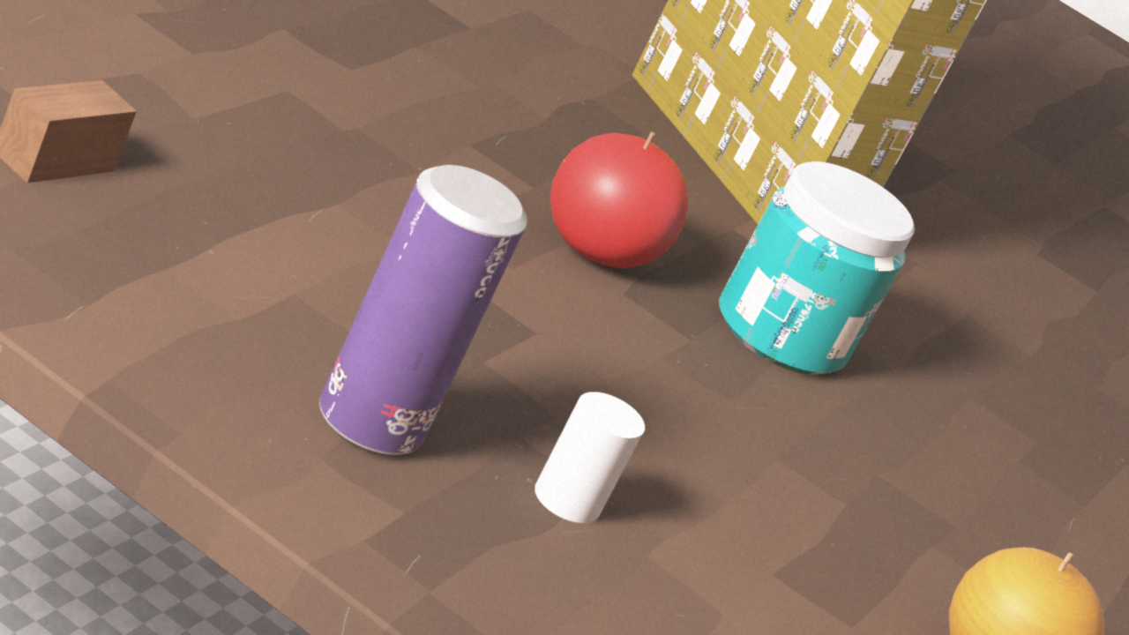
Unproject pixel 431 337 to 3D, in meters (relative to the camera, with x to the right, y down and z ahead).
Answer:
(-0.060, 0.009, 1.124)

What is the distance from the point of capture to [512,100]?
155.2 cm

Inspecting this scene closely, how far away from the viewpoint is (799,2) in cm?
152.9

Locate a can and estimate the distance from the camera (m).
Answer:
(422,310), 1.116 m

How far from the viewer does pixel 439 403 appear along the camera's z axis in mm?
1158

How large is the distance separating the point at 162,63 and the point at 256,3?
131 millimetres

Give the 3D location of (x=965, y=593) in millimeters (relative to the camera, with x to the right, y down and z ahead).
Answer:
(192, 133, 1194)

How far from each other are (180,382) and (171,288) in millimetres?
78

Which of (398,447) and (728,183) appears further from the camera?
(728,183)

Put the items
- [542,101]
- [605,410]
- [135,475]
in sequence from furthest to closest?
[542,101]
[605,410]
[135,475]

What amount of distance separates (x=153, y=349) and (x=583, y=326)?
10.89 inches

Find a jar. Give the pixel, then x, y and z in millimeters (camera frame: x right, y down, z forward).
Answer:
[817, 268], at (139, -27, 1366)

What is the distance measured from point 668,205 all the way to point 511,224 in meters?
0.29

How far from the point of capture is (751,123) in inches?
61.37

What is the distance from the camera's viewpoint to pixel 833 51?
1500mm

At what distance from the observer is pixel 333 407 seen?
1154mm

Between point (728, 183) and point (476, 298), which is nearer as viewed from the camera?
point (476, 298)

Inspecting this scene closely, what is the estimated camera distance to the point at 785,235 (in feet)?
4.50

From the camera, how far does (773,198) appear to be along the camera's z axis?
4.567ft
